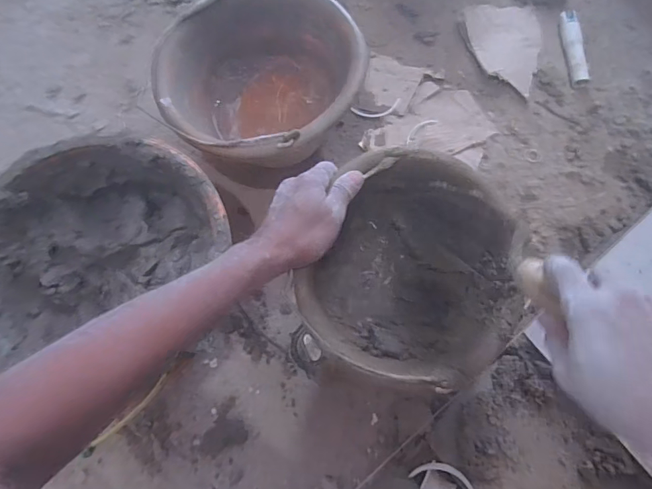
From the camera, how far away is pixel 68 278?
53.1 centimetres

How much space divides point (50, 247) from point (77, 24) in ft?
1.542

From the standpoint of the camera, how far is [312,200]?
0.408 metres

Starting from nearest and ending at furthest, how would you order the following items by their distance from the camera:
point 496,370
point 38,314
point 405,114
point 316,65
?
point 38,314 < point 496,370 < point 316,65 < point 405,114

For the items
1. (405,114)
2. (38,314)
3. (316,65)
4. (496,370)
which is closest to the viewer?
(38,314)

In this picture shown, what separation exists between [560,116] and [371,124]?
0.994 ft

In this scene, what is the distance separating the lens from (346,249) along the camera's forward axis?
1.817ft

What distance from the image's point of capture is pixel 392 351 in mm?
504

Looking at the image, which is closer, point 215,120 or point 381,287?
point 381,287

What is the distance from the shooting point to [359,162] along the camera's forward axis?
1.546 ft

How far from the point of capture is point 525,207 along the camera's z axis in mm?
660

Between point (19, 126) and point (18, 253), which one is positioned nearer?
point (18, 253)

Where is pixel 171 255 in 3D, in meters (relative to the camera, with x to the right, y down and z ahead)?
(-0.171, 0.010, 0.515)

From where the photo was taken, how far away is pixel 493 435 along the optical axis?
55.6cm

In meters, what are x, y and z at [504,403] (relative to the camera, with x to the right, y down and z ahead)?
(0.221, 0.193, 0.561)

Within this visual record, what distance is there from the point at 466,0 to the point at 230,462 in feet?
2.609

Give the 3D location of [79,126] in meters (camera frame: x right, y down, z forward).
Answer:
(-0.393, -0.191, 0.733)

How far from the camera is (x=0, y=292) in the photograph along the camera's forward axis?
1.698 feet

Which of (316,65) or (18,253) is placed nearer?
(18,253)

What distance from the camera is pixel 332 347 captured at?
1.457ft

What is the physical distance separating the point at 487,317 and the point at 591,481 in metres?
0.242

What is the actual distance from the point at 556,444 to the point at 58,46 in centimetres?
95.5

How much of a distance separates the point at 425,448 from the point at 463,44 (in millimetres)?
614
